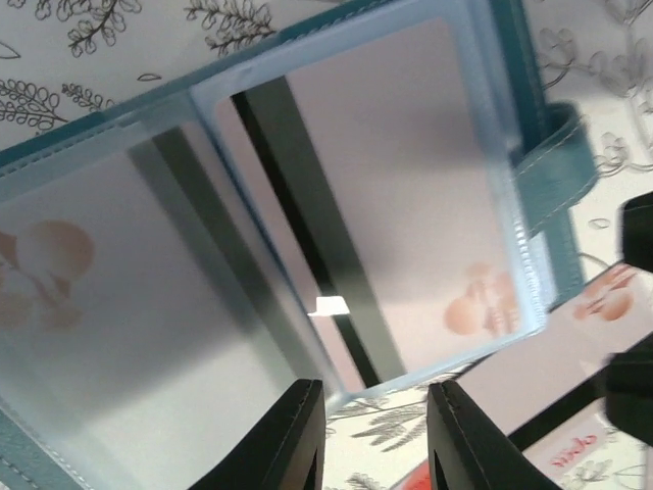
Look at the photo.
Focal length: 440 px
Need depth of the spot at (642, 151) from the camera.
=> 125 mm
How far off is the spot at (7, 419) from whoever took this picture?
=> 115 mm
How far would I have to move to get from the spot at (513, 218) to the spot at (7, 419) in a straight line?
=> 135 mm
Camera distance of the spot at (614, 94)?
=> 118 mm
